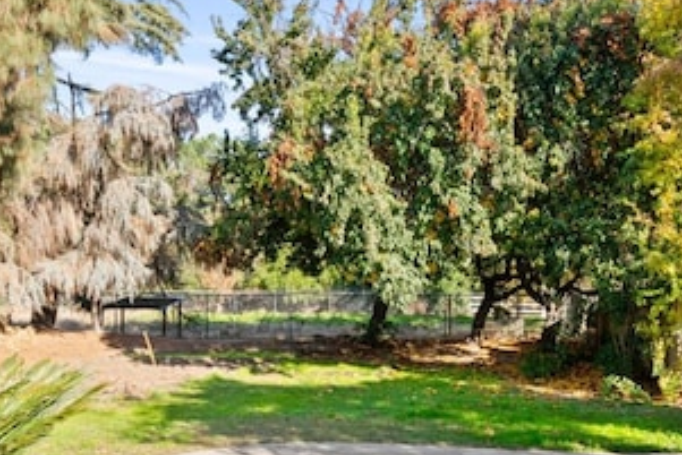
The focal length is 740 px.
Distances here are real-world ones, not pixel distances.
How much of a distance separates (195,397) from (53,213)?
8379 millimetres

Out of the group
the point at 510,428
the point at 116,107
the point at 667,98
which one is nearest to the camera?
the point at 667,98

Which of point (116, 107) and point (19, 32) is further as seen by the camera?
point (116, 107)

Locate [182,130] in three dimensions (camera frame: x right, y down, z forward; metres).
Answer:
(-3.84, -2.40, 20.10)

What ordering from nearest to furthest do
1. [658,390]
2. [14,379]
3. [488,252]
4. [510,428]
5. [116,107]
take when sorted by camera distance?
[14,379]
[510,428]
[658,390]
[488,252]
[116,107]

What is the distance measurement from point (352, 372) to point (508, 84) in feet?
20.0

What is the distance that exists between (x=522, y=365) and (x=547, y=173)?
12.6 feet

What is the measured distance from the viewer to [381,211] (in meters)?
13.0

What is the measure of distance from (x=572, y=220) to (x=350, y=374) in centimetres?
501

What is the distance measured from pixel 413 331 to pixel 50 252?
9.15m

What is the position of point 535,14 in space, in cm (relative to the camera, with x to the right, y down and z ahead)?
(361, -391, 1357)

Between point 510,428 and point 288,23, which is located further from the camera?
point 288,23

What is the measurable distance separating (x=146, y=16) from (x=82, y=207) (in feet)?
25.9

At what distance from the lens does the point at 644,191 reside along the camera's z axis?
38.1 feet

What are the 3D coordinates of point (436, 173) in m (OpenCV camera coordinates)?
(1.73, -0.96, 13.25)

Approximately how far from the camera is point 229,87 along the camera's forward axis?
1579cm

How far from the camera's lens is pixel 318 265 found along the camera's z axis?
16014 mm

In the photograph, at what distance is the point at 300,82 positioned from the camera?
1485 centimetres

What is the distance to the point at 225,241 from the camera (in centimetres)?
1702

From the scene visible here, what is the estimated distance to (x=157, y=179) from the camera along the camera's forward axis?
18956mm

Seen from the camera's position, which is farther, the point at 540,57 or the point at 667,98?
the point at 540,57

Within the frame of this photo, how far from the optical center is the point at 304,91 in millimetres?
14215

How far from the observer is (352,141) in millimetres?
13267
